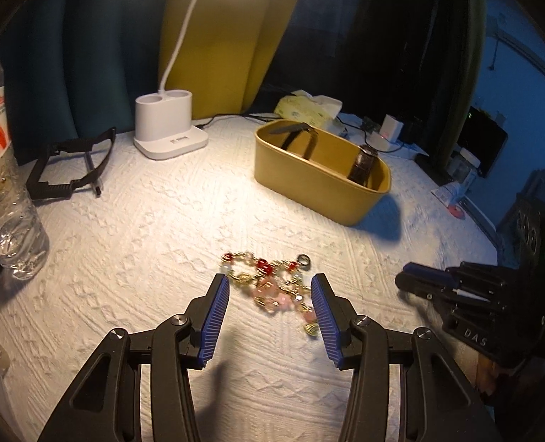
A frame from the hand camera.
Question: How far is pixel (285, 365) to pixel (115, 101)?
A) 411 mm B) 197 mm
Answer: A

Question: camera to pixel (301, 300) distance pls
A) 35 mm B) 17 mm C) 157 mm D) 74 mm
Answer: C

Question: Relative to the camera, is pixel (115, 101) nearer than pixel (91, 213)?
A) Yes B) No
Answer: B

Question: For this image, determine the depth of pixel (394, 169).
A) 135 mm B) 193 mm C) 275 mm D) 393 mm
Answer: D

